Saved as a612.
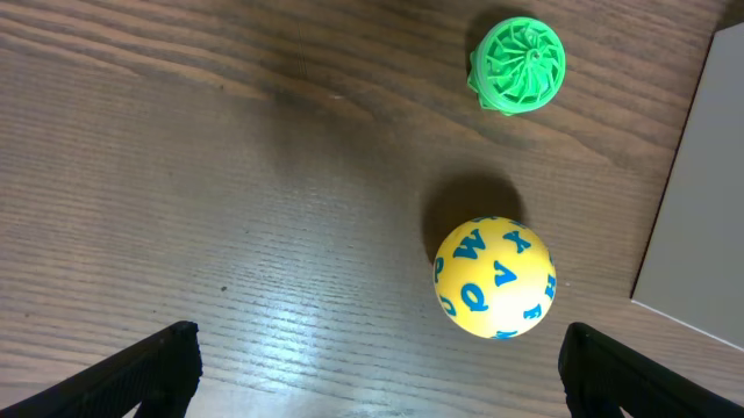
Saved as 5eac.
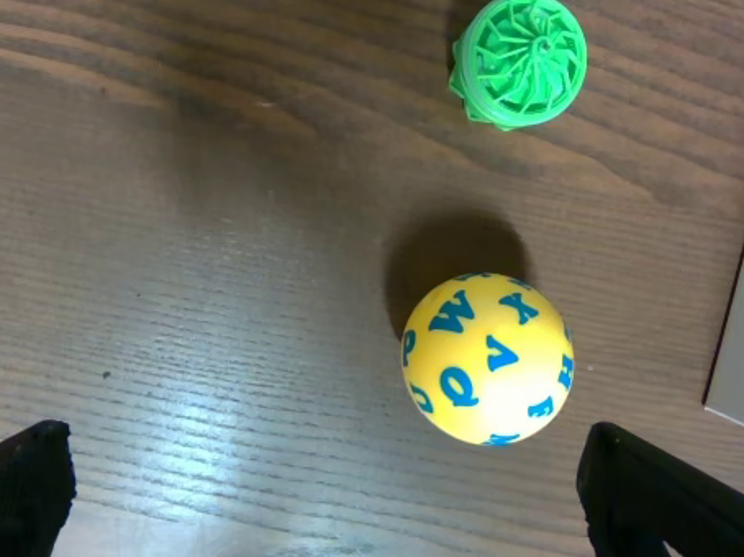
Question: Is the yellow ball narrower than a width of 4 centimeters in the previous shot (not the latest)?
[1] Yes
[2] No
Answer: [2]

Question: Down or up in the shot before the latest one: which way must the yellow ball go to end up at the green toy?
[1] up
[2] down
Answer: [1]

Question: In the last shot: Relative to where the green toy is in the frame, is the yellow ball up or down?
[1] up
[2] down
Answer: [2]

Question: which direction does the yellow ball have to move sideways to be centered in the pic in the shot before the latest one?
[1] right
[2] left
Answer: [2]

